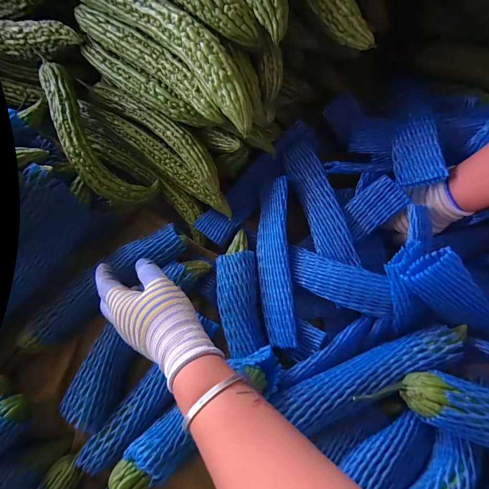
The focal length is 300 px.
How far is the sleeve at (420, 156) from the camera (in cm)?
37.3
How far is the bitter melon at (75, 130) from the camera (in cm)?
44.0
